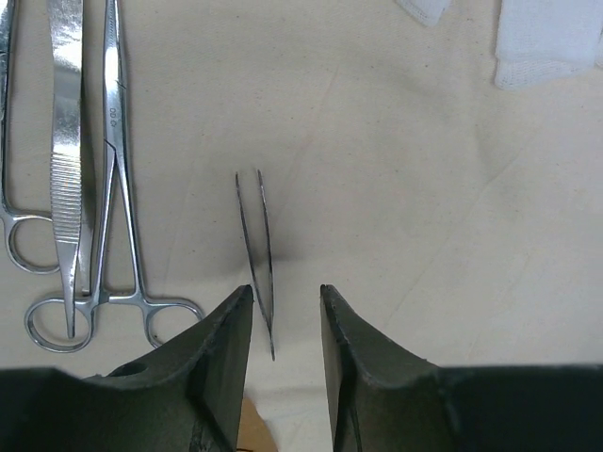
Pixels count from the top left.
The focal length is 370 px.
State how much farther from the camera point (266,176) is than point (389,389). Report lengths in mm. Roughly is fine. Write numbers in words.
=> One hundred nine millimetres.
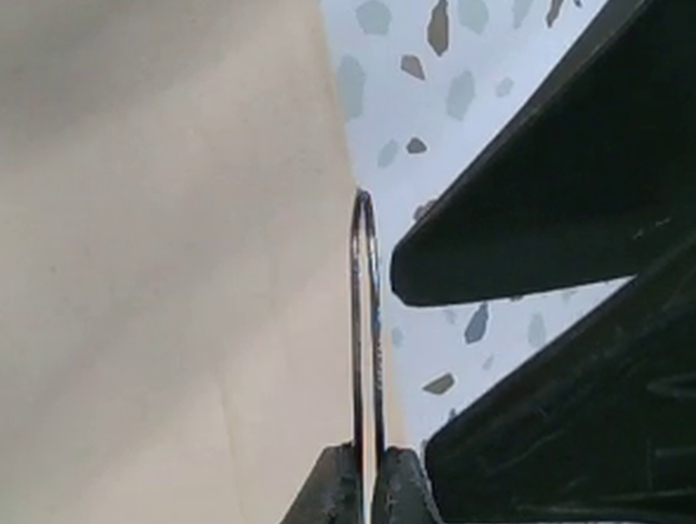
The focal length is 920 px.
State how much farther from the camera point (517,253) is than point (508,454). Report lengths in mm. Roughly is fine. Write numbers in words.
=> Fifty-three millimetres.
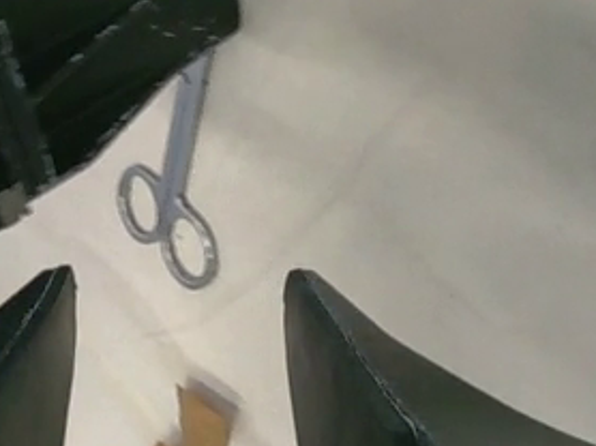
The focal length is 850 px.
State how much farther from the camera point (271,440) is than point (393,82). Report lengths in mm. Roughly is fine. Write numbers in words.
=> Seventy-four millimetres.
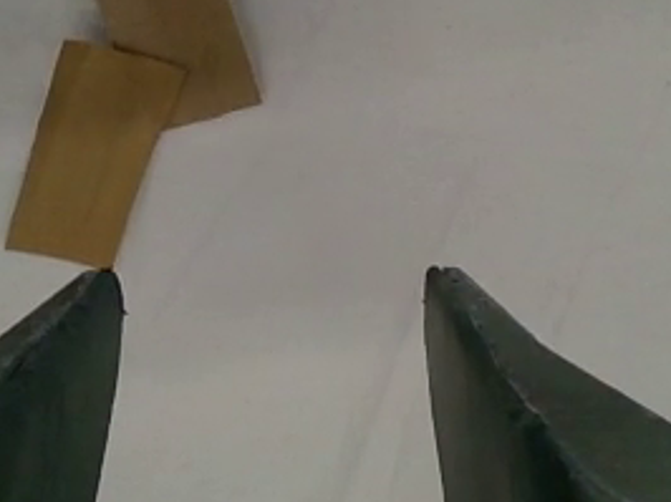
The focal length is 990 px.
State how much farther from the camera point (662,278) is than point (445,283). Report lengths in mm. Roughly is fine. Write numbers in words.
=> One hundred four millimetres.
